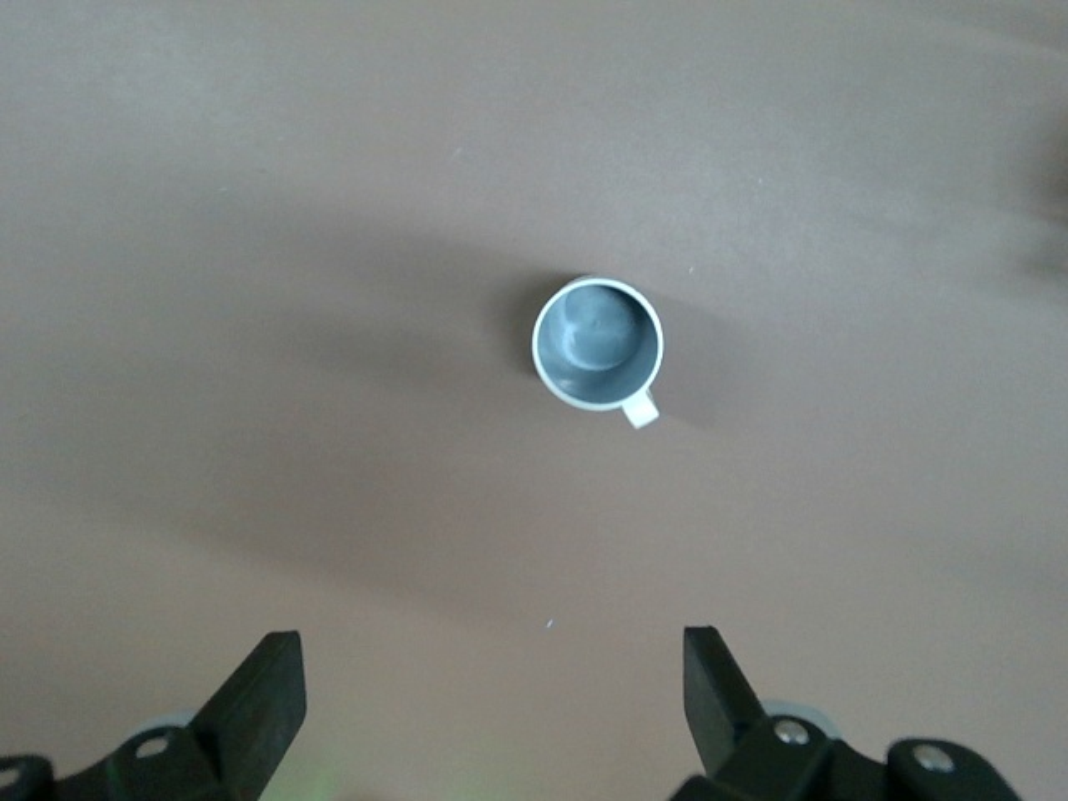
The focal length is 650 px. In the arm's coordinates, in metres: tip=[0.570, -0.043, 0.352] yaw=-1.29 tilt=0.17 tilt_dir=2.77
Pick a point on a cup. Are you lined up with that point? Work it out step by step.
Cup: pixel (598, 334)
Where the gripper would land: (566, 369)
Offset right in the picture ≈ 0.024 m
Offset up in the picture ≈ 0.024 m
Picture right, in the arm's axes = (cos(yaw), sin(yaw)) = (cos(-1.29), sin(-1.29)) = (0.277, -0.961)
Picture up, in the arm's axes = (-sin(yaw), cos(yaw)) = (0.961, 0.277)
Move = offset right * picture right + offset up * picture up = 0.024 * (0.277, -0.961) + 0.024 * (0.961, 0.277) = (0.030, -0.016) m
Goal = tip + move = (0.570, -0.043) + (0.030, -0.016) = (0.600, -0.059) m
Distance to move = sqrt(0.030^2 + (-0.016)^2) = 0.034 m
Lined up (within 0.02 m)? 0.034 >= 0.02, so no
